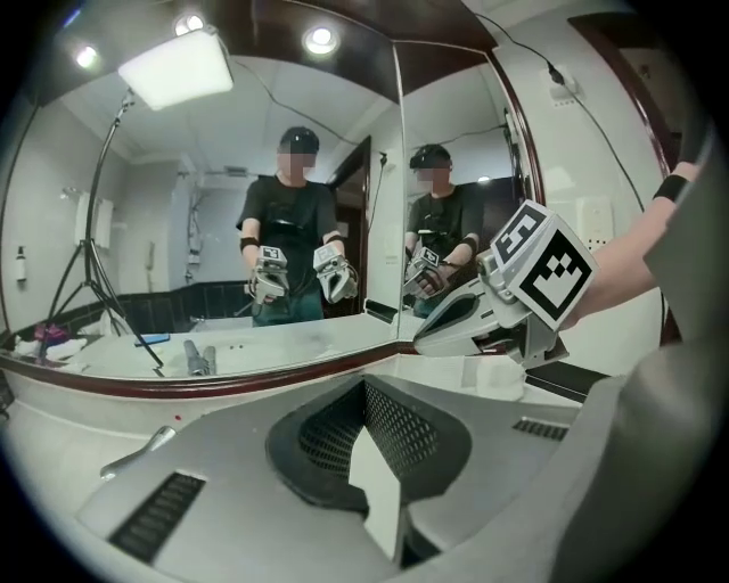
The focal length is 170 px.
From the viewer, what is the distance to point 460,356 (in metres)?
0.339

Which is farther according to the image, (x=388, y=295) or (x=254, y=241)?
(x=388, y=295)

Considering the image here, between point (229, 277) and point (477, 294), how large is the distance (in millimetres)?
2545

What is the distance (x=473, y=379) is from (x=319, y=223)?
2.906 ft

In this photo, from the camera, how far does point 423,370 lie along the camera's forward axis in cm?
35.5

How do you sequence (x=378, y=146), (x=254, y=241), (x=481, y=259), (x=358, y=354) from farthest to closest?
(x=378, y=146) > (x=254, y=241) > (x=358, y=354) > (x=481, y=259)

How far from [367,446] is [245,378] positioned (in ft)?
0.800

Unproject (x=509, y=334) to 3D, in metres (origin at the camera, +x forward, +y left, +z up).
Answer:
(0.130, -0.143, -0.043)

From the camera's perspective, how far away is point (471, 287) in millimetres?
185

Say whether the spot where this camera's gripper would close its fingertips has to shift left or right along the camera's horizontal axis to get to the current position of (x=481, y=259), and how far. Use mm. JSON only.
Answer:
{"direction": "right", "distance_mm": 116}

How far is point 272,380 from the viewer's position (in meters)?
0.255

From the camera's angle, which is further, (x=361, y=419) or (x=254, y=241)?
(x=254, y=241)

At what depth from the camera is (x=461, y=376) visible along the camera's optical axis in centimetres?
32.9

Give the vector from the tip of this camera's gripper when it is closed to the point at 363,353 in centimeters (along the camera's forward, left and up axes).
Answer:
(23.7, -0.2, -8.2)

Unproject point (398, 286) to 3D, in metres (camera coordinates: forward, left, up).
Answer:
(0.806, -0.185, 0.014)

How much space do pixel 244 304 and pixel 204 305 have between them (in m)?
0.546

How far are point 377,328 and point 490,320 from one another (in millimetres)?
733

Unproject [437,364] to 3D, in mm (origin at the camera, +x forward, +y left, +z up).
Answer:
(347, -177, -171)

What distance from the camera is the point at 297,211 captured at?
0.776 meters

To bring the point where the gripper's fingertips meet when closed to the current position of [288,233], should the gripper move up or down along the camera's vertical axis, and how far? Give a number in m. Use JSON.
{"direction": "up", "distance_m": 0.324}

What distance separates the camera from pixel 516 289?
0.096 m

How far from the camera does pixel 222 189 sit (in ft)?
5.345

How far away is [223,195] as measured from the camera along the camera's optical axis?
1656 millimetres

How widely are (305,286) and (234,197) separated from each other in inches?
76.98

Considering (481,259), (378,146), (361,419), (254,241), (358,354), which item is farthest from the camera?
(378,146)

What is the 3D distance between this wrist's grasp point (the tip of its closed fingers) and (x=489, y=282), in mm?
139

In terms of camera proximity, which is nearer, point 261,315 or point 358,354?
point 358,354
